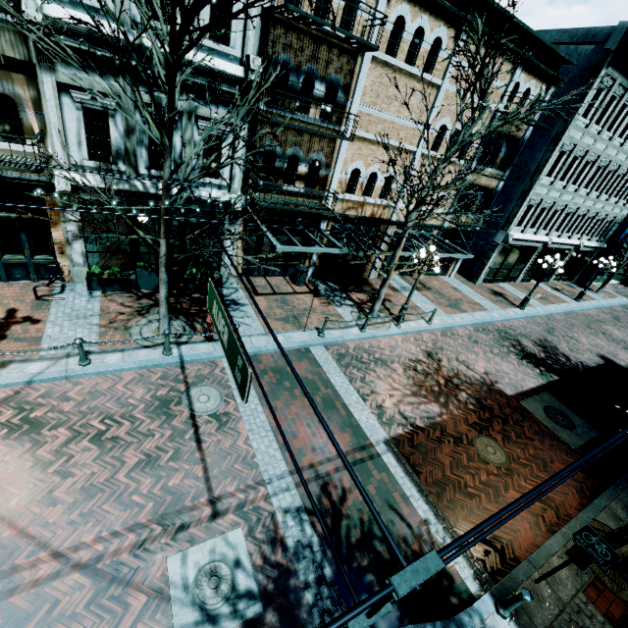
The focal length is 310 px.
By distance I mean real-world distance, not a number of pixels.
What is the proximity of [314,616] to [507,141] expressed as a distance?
819 inches

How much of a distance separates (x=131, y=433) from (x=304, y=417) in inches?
166

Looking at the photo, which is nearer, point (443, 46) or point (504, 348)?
point (443, 46)

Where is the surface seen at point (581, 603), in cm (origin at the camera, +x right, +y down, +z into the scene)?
(547, 593, 642)

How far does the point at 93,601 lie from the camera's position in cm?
489

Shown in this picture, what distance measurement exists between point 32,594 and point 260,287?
10.9 m

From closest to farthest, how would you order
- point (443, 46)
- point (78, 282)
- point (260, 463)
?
1. point (260, 463)
2. point (78, 282)
3. point (443, 46)

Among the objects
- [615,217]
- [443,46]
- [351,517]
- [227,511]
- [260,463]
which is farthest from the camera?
[615,217]

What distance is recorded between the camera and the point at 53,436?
6.75 m

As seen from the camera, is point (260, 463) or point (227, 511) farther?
point (260, 463)

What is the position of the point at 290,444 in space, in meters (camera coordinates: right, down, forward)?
(-0.59, 3.31, 7.98)

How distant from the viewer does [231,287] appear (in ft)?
43.7

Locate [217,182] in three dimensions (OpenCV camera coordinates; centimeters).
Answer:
(-345, -472, 1122)

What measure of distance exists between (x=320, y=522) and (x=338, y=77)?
13398 millimetres

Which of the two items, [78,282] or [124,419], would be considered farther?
[78,282]

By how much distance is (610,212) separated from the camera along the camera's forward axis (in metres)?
24.0

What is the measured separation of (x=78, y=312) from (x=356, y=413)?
30.1 feet

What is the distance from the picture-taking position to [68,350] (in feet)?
28.0

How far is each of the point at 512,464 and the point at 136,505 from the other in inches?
386

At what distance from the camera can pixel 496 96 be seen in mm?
14594

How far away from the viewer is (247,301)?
41.7 feet

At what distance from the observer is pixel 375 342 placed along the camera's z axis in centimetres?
1274

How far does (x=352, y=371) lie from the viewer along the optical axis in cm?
1093
